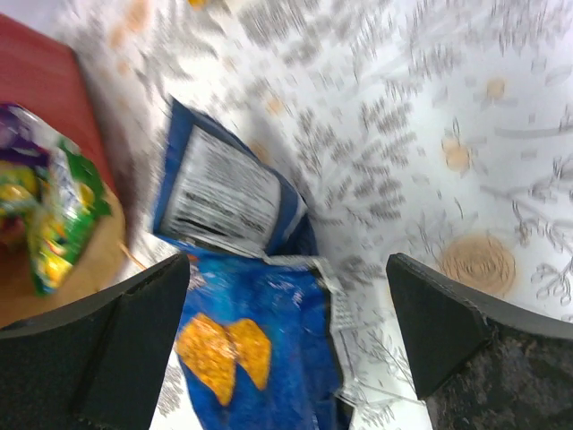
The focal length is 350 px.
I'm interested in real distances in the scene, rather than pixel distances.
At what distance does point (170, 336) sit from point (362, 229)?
0.148 m

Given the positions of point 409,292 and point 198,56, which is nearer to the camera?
point 409,292

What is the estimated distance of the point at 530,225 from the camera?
0.187 metres

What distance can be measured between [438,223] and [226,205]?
126 millimetres

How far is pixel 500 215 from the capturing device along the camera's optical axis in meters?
0.195

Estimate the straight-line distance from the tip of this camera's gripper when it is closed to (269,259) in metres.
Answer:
0.051

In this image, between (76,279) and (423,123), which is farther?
(76,279)

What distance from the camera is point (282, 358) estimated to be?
19.4cm

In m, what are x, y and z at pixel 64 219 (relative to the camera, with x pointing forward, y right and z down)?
(0.365, -0.238, 0.001)

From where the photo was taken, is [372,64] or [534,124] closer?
[534,124]

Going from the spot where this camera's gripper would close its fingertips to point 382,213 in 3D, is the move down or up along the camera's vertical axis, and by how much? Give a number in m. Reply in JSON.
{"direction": "up", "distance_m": 0.022}

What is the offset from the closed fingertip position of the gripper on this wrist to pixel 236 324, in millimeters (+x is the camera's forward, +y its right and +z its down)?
(62, -31, 45)

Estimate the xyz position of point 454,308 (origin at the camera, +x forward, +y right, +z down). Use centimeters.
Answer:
(9.1, 4.3, 2.3)

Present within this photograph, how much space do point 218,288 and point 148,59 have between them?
28.3 cm

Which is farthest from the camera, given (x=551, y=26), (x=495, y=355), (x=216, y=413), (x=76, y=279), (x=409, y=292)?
(x=76, y=279)

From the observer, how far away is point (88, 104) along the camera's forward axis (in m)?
0.389

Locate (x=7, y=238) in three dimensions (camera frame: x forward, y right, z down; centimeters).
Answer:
(49.4, -40.2, 2.8)

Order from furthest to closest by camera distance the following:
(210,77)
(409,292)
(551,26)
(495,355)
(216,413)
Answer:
(210,77), (216,413), (551,26), (409,292), (495,355)

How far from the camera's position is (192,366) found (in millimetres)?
245

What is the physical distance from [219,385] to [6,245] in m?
0.456

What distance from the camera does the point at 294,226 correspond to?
0.763 feet

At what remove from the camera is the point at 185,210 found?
182mm

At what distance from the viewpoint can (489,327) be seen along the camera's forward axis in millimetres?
75

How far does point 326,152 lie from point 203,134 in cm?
9.2

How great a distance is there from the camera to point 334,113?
250 mm

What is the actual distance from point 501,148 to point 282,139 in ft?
0.488

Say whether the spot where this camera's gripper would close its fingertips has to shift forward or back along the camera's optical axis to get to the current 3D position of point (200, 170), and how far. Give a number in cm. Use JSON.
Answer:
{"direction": "forward", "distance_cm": 4.1}
